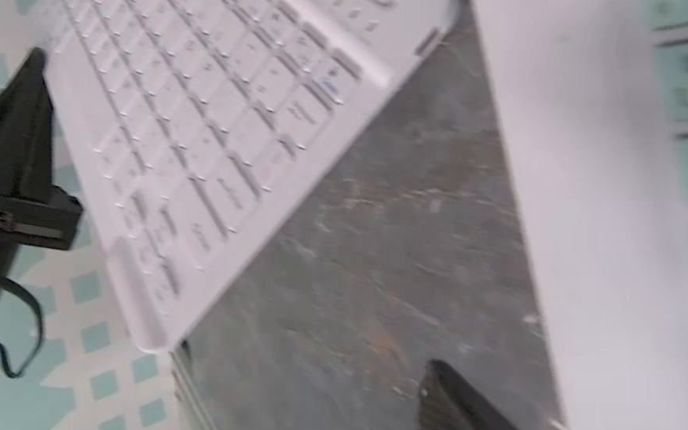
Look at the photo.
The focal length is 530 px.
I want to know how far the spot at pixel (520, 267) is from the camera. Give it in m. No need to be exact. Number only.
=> 0.17
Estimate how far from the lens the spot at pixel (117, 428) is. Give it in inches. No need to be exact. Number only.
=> 25
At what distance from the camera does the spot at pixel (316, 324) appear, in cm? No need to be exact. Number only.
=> 29
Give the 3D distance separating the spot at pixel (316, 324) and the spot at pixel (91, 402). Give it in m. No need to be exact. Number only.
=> 0.44
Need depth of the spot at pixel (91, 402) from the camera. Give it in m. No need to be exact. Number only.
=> 0.60
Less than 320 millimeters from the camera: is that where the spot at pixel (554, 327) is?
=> yes
